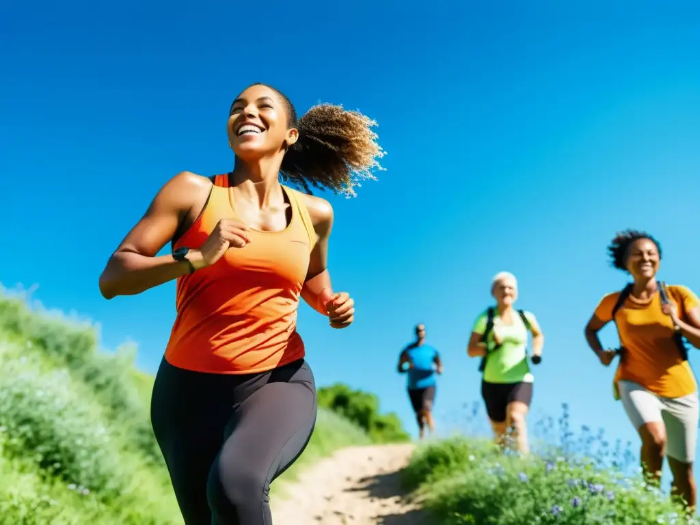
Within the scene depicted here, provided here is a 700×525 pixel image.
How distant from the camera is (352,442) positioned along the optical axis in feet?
48.0

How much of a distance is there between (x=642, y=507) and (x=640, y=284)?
199cm

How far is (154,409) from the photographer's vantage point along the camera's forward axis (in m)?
2.54

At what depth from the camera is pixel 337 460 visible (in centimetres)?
1152

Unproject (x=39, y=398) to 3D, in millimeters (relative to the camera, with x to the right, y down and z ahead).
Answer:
(-2833, 1246, 5781)

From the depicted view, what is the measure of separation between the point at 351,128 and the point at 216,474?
6.70 feet

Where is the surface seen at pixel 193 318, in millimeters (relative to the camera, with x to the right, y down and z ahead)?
(-614, 222, 2488)

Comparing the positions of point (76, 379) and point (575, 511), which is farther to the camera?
point (76, 379)

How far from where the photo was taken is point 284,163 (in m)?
3.50

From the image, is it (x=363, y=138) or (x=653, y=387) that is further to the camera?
(x=653, y=387)

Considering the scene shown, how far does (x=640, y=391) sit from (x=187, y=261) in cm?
475

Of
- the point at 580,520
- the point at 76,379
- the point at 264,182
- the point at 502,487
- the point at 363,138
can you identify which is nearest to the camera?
the point at 264,182

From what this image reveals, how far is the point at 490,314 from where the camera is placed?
6723 mm

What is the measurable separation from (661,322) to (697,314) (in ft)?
1.20

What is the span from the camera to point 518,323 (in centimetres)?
675

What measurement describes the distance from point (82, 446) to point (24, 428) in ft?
1.67

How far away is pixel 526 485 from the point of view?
18.9ft

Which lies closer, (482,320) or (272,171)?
(272,171)

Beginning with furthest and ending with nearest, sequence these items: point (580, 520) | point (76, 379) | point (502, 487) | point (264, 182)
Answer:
point (76, 379)
point (502, 487)
point (580, 520)
point (264, 182)

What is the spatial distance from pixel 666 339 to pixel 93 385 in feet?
20.8

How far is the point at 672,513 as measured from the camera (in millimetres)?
5199

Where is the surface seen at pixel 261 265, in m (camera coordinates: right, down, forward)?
(-0.34, 0.01, 2.45)

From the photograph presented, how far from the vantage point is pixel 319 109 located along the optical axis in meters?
3.50
